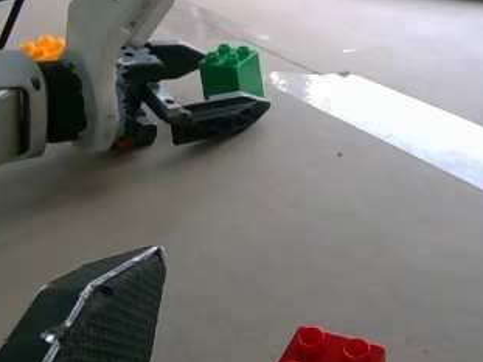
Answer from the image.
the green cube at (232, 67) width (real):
1.6 inches
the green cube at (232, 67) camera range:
15.6 inches
